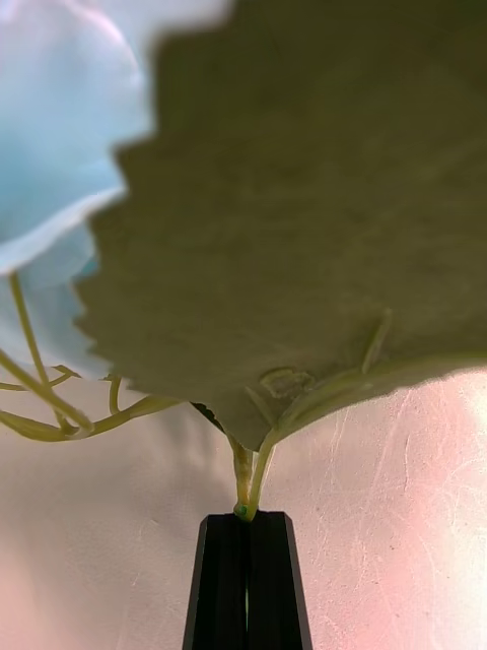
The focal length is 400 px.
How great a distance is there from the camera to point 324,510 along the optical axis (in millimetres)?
121

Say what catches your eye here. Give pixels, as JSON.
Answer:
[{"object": "large leaf", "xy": [303, 223]}, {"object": "blue flower", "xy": [61, 122]}]
